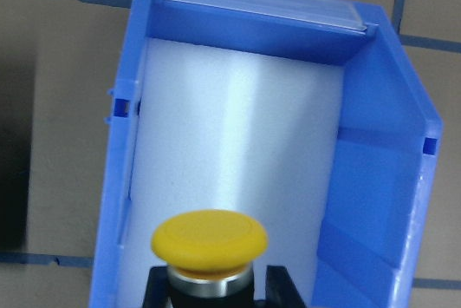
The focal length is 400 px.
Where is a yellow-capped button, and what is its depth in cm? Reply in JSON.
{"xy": [204, 242], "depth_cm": 13.9}
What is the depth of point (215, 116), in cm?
34.3
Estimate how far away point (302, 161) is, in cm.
35.3
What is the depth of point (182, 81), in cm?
33.8
